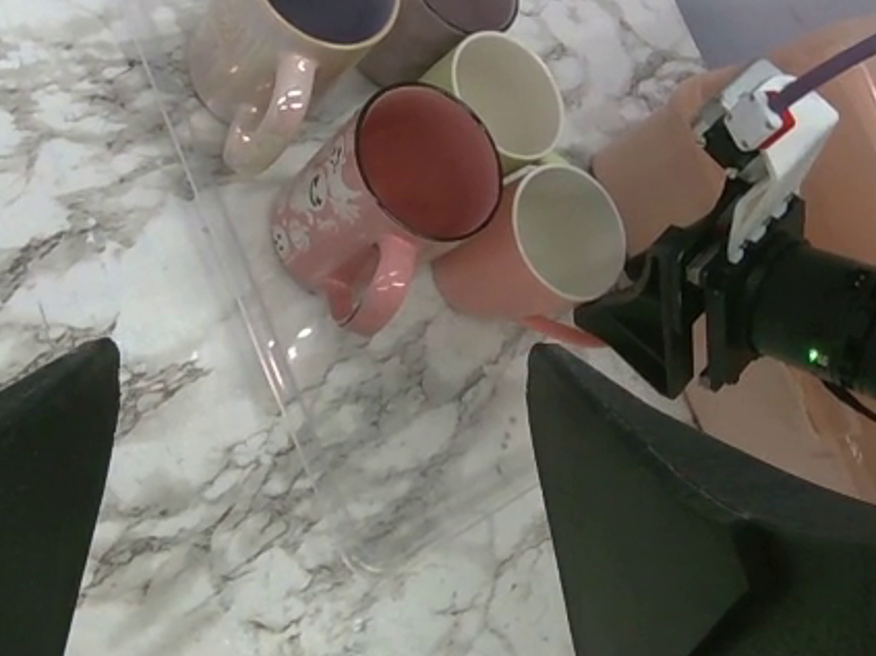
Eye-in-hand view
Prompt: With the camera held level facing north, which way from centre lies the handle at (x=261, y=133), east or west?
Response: west

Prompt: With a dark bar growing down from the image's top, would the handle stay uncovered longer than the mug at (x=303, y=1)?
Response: yes

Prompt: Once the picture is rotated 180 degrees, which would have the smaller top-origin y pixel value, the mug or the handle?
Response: the handle

